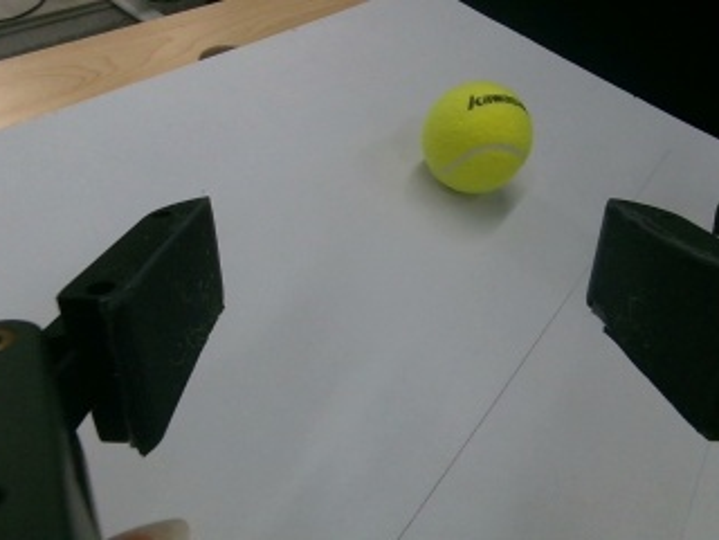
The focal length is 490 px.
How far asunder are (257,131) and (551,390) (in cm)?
23.5

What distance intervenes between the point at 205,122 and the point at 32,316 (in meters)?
0.160

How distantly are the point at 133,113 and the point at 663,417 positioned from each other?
0.348 m

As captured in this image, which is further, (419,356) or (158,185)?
(158,185)

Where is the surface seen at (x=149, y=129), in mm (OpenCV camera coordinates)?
(-130, -87, 303)

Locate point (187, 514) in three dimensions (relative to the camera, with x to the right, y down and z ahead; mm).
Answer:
(-62, 88, 176)

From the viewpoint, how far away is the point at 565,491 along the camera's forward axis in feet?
0.664

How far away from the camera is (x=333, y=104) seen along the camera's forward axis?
0.353 meters

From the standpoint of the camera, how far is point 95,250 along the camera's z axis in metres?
0.241

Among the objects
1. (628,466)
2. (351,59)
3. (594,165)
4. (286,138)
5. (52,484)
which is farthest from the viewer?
(351,59)

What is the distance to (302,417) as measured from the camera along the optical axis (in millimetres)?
204

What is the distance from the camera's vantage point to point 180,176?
0.282 metres

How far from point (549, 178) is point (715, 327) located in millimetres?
292

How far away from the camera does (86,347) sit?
0.071 meters

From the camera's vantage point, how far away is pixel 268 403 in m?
0.206

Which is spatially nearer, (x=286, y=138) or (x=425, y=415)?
(x=425, y=415)

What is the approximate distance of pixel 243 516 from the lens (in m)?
0.178

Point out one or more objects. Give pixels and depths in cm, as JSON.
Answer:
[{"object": "ball", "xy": [477, 136], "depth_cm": 27.0}]
